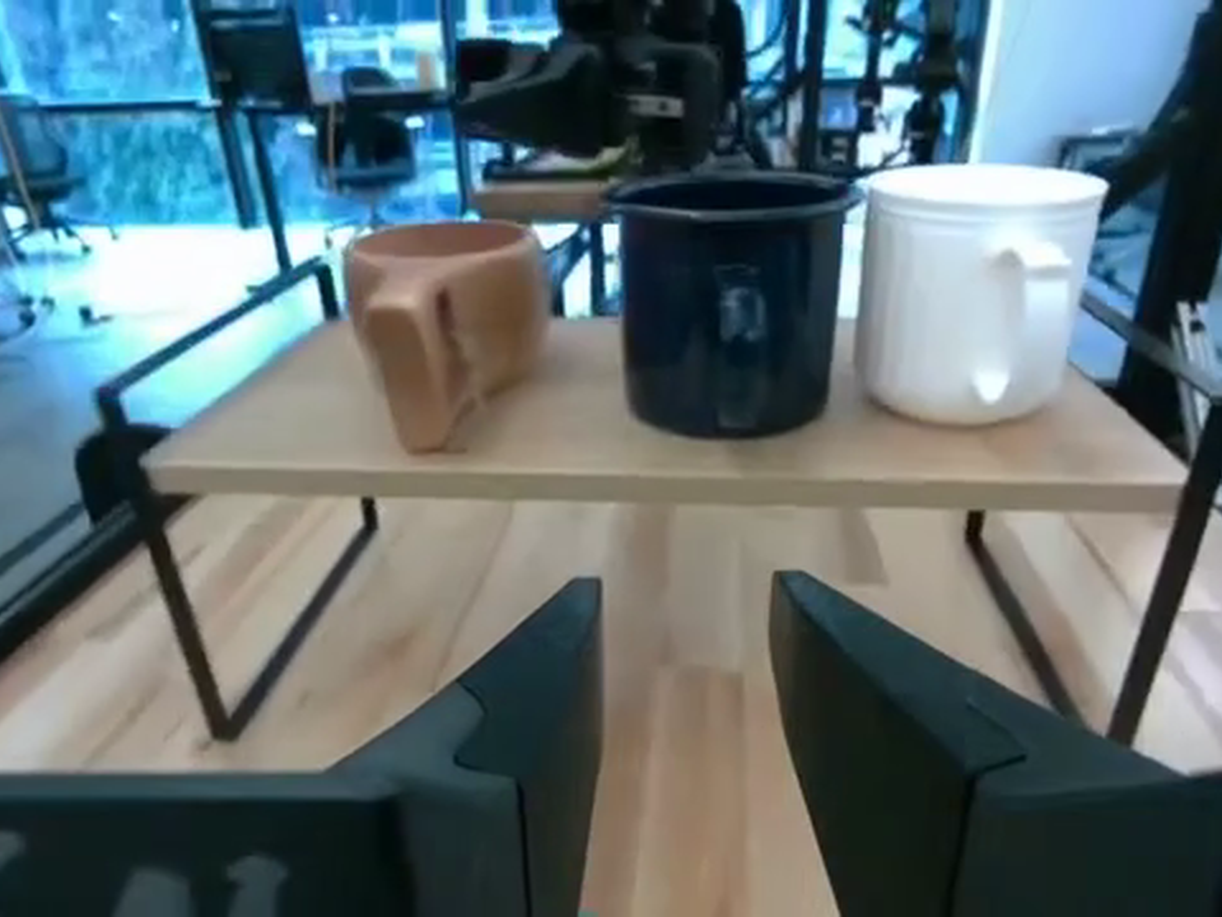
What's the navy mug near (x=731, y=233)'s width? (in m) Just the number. 0.081
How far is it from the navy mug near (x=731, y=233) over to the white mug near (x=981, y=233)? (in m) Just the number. 0.088
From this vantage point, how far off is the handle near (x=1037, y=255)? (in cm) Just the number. 28.0
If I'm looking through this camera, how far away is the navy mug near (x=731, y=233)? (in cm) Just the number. 28.7
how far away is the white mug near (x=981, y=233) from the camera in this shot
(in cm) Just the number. 28.8
